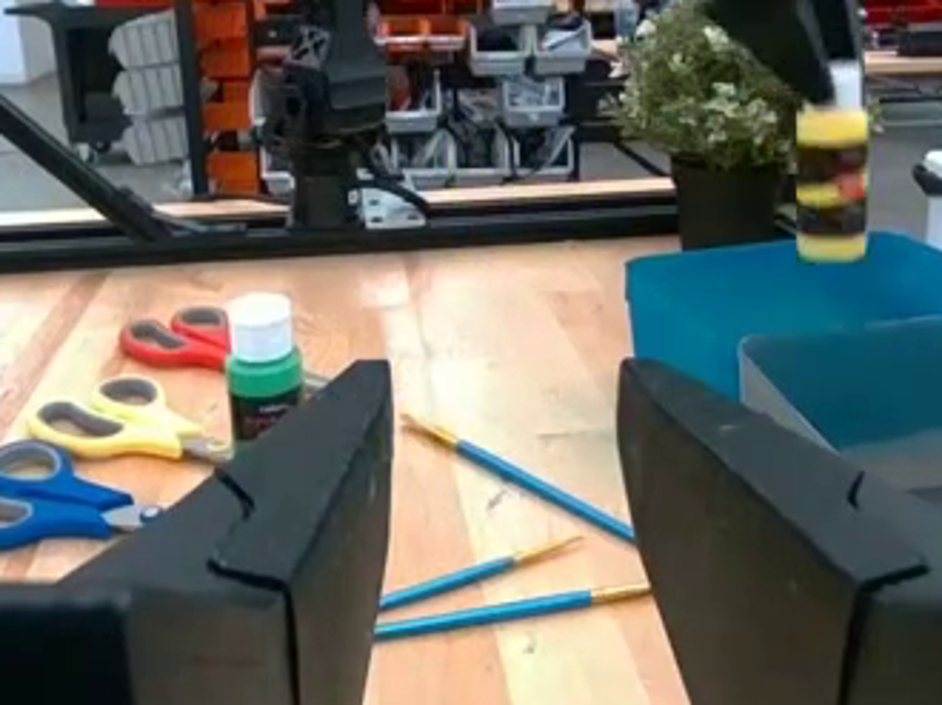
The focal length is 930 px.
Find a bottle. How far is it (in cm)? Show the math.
Location: (266, 372)
Opposite edges: (226, 369), (304, 369)
Apparent span = 304 - 226 = 78 px
Real span ≈ 3.3 cm
Distance = focal length * real span / apparent span = 930 * 3.3 / 78 = 39.3 cm
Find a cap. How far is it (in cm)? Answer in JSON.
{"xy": [258, 312], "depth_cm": 39.1}
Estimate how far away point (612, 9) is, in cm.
257.2
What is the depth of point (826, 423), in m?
0.433
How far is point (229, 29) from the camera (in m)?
2.625
